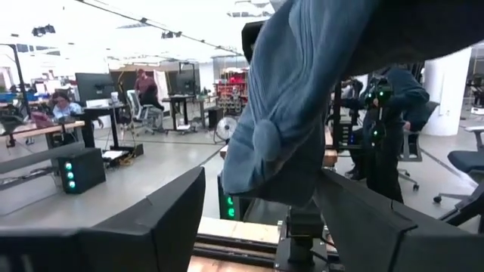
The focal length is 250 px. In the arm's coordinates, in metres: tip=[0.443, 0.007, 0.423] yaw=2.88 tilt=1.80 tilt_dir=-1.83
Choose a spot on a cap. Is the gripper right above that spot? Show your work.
Cap: pixel (302, 99)
Going straight down, the gripper lands at: (266, 180)
Gap right in the image: about 0.013 m
Gap up in the image: about -0.012 m (measured in the arm's xy plane; from this camera angle, the point appears above the landing spot)
Image right, in the arm's axes = (cos(yaw), sin(yaw)) = (cos(2.88), sin(2.88)) = (-0.966, 0.259)
Image up, in the arm's axes = (-sin(yaw), cos(yaw)) = (-0.259, -0.966)
Move = gap right * image right + gap up * image up = 0.013 * (-0.966, 0.259) + (-0.012) * (-0.259, -0.966) = (-0.009, 0.015) m
Target = tip + move = (0.443, 0.007) + (-0.009, 0.015) = (0.434, 0.022) m
Length of the move = sqrt((-0.009)^2 + 0.015^2) = 0.017 m
Lined up (within 0.02 m)? 0.017 < 0.02, so yes
